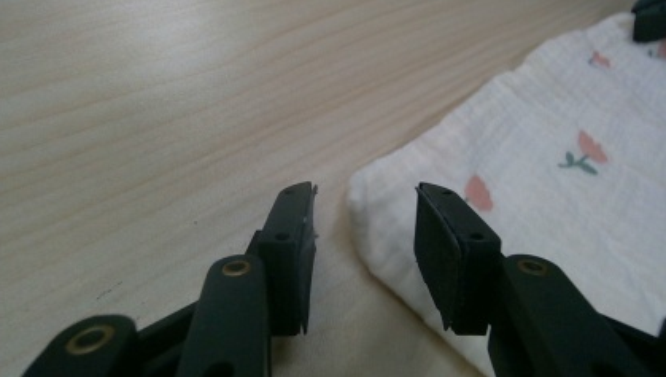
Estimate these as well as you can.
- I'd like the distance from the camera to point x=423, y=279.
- Around 11.0 centimetres.
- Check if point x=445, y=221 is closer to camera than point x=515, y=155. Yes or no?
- Yes.
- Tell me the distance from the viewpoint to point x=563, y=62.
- Around 19.9 centimetres.
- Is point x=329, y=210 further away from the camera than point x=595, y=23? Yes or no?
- No.
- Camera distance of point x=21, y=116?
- Around 11.3 centimetres.
